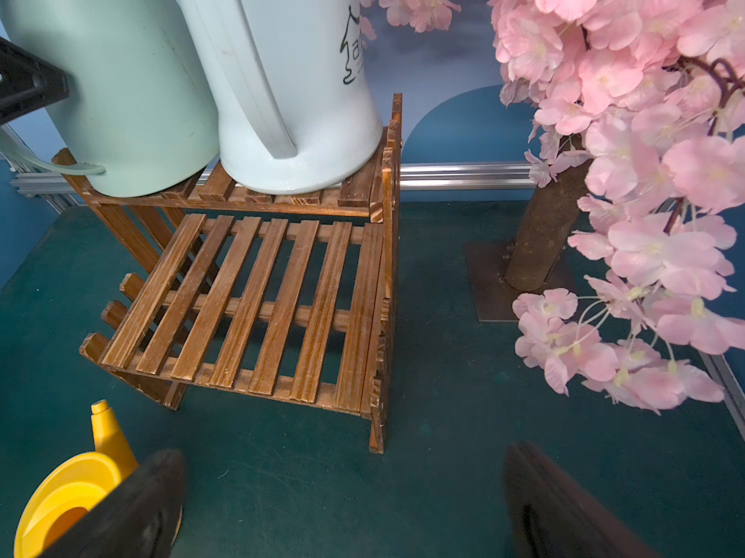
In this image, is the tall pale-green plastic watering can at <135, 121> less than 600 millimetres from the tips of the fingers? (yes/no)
Yes
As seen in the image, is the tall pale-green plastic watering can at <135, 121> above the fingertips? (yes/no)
Yes
